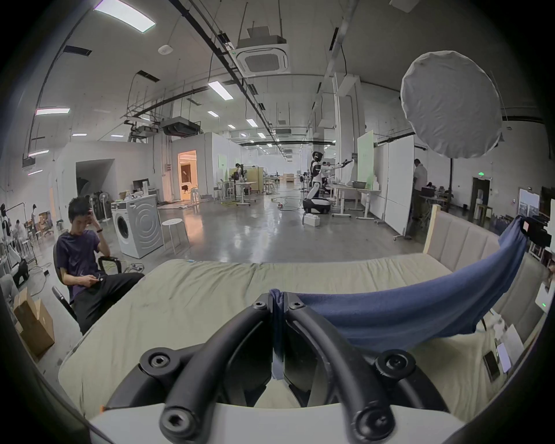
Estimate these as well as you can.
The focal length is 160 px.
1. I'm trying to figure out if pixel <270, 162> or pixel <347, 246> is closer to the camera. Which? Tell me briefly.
That would be pixel <347, 246>.
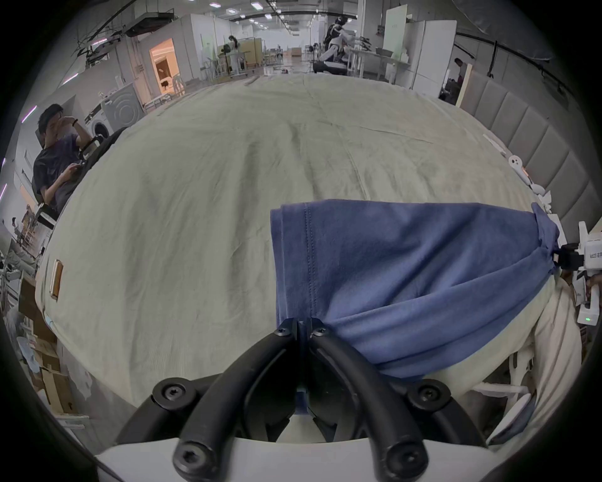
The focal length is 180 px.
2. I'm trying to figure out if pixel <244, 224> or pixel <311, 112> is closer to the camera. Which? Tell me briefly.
That would be pixel <244, 224>.
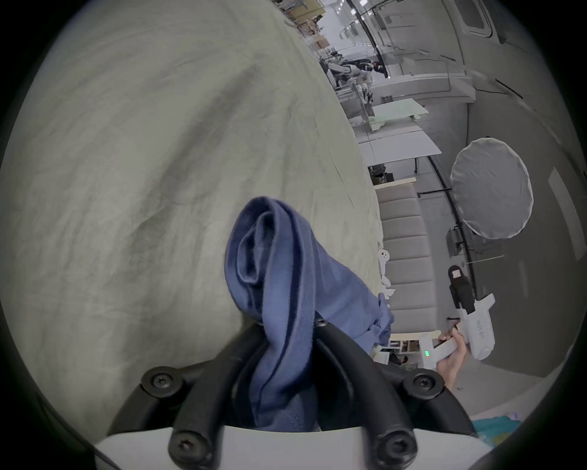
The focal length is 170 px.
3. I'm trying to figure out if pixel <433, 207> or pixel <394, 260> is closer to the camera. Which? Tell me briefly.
That would be pixel <394, 260>.
